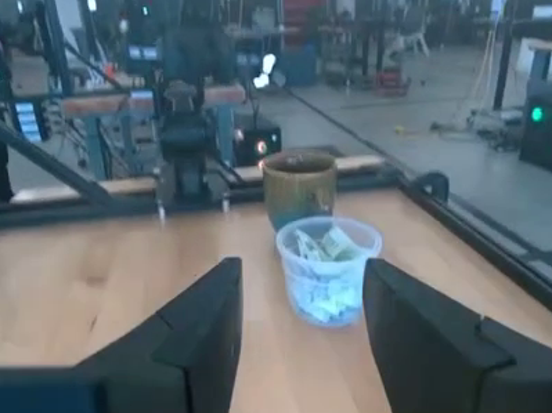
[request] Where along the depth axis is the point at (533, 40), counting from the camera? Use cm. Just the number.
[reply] 358.4
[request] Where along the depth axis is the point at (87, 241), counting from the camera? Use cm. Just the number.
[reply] 69.5
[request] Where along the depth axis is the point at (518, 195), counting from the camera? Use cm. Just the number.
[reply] 285.1
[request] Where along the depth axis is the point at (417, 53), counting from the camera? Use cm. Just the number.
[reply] 504.0
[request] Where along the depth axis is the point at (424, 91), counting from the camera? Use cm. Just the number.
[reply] 507.5
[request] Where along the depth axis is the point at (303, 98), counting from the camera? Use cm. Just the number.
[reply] 515.8
